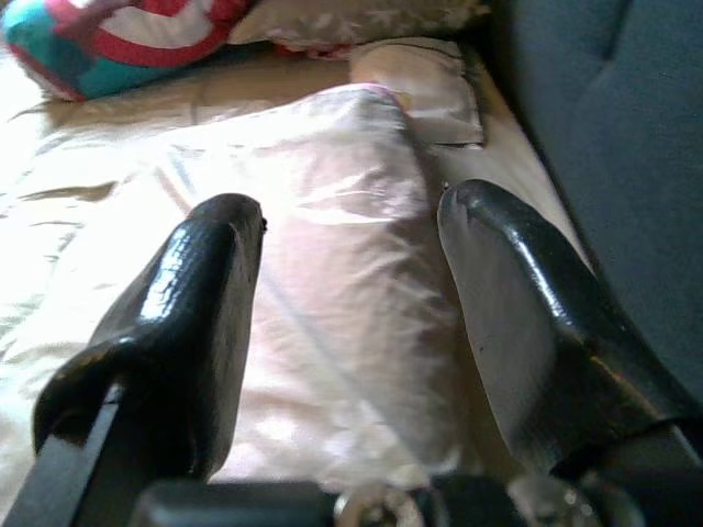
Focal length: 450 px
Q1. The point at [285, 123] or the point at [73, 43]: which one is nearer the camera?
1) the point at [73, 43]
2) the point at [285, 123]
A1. 2)

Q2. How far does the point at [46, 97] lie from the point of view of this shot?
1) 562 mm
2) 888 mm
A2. 2)

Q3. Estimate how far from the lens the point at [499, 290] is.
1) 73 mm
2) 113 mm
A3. 1)

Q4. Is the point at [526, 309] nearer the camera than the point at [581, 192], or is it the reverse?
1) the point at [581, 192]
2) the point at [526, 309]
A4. 2)

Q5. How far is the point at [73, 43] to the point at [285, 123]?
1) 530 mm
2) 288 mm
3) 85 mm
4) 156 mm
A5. 1)

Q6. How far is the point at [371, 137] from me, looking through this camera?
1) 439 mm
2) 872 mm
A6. 1)

